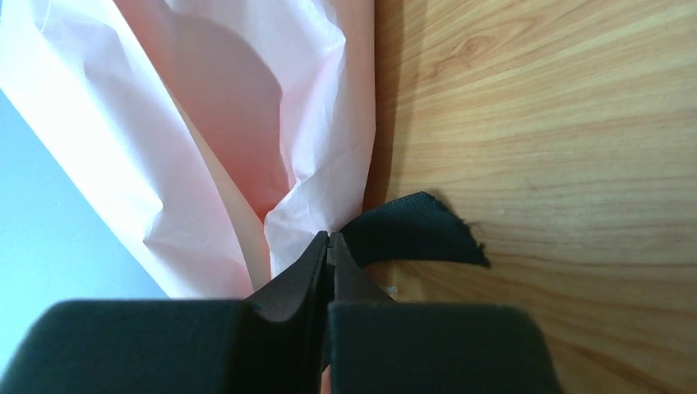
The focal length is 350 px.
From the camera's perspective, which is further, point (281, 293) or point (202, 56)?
point (202, 56)

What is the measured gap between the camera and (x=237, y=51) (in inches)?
5.95

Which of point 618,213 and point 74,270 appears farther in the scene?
point 74,270

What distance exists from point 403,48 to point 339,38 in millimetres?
29

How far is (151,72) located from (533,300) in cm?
15.5

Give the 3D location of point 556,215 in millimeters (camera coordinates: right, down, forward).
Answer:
(49, 5, 82)

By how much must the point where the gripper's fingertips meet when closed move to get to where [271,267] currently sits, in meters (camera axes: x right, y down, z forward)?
(-0.031, 0.016, 0.026)

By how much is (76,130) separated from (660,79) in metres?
0.21

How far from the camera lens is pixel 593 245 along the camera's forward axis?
7.4 centimetres

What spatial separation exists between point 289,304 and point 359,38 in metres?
0.11

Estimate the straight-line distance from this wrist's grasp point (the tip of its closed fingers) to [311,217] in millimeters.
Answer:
13

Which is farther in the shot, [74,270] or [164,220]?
[74,270]

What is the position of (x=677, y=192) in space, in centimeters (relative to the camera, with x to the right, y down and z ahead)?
(5.7, 0.0, 6.0)

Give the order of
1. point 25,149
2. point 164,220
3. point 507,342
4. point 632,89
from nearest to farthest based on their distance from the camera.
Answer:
point 507,342, point 632,89, point 164,220, point 25,149

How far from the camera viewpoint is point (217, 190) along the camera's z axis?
0.16 metres

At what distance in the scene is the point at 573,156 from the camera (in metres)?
0.08

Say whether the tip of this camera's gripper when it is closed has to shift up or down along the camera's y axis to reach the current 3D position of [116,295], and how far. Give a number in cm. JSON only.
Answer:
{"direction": "down", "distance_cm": 16.9}

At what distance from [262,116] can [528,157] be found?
0.12m

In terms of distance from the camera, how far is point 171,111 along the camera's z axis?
0.486 feet

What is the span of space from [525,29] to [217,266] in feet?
0.53

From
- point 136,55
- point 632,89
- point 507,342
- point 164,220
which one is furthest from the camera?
point 164,220

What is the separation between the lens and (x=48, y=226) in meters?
0.61

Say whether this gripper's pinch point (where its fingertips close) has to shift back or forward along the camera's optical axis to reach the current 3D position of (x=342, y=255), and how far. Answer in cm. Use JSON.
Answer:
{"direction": "back", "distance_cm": 3.8}

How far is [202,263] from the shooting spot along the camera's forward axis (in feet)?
0.58

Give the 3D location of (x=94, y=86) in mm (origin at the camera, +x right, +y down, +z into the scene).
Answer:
(-102, -44, 142)

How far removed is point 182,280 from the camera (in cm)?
17.9

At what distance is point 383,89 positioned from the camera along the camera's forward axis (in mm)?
160
